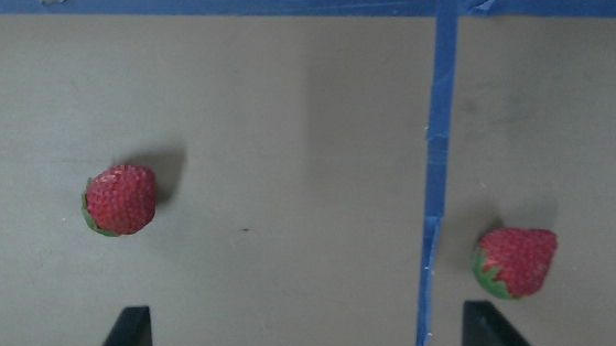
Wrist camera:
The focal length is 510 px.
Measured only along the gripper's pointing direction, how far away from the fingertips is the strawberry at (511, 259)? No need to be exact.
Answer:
The approach-axis offset between the TCP and the strawberry at (511, 259) is 3 inches.
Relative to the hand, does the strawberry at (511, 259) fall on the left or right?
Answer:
Measured against the claw, the strawberry at (511, 259) lies right.
